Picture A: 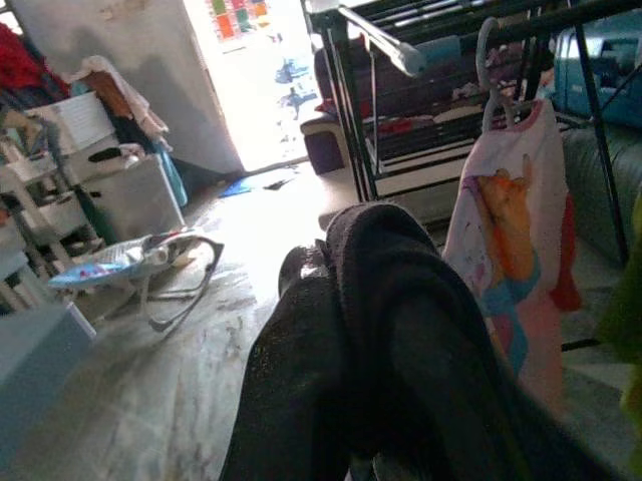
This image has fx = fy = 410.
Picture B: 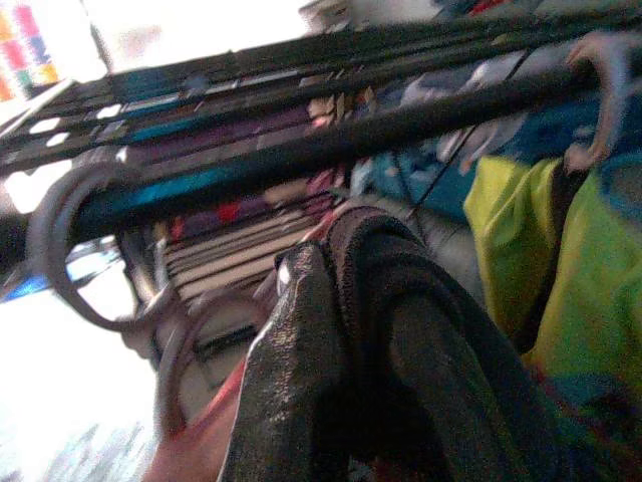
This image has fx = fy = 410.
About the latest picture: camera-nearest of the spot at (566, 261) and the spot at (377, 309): the spot at (377, 309)
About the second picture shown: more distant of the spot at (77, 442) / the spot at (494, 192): the spot at (77, 442)
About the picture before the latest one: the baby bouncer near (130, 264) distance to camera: 145 cm
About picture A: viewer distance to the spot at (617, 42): 101 cm
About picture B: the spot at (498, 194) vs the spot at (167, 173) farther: the spot at (498, 194)
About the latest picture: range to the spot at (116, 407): 116 cm
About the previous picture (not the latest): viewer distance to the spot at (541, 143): 49 cm
